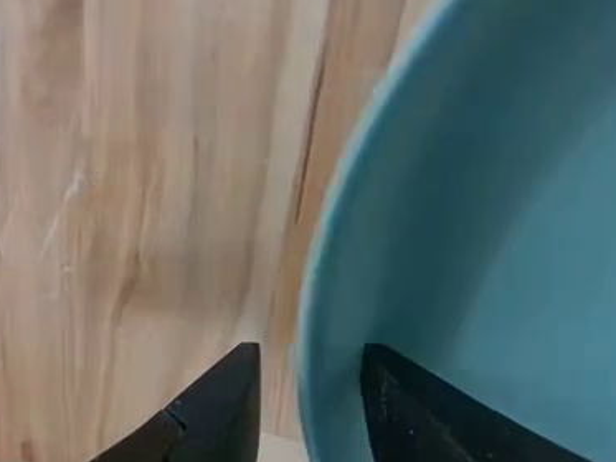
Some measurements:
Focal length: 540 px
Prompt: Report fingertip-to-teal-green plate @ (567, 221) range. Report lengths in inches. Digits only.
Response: 2.1

